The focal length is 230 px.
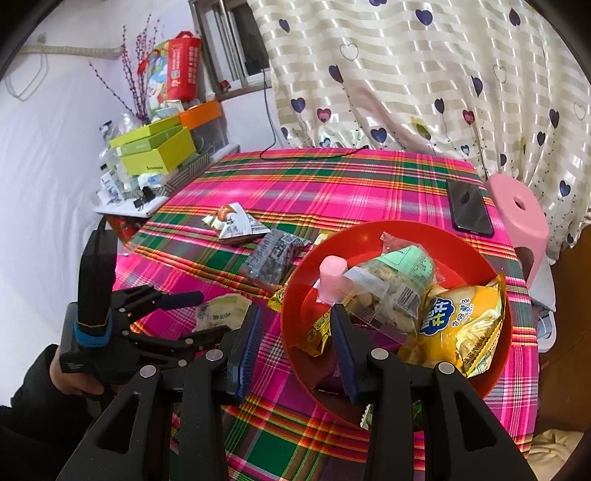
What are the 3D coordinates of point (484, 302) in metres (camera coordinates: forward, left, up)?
(0.131, -0.151, -0.041)

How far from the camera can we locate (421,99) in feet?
1.420

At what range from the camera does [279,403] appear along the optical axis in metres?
0.174

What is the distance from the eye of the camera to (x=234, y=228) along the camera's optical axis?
0.314 metres

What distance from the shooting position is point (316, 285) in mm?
246

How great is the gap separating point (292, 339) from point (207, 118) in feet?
2.730

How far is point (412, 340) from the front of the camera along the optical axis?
15.2 centimetres

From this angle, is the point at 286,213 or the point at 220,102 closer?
the point at 286,213

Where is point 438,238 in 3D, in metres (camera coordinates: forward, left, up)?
(0.221, -0.163, 0.015)

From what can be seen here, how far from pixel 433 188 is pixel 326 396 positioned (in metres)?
0.404

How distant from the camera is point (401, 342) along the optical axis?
6.04 inches

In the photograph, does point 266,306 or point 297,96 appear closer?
point 266,306

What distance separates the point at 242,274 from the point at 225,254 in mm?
58

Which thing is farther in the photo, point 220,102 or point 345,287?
point 220,102

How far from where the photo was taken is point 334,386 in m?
0.152

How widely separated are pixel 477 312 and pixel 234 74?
1.018 meters

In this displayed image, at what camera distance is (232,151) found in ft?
2.758

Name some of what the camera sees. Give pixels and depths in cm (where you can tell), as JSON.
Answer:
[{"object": "pink stool", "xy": [516, 207]}, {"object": "phone", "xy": [469, 207], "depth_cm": 29.7}]
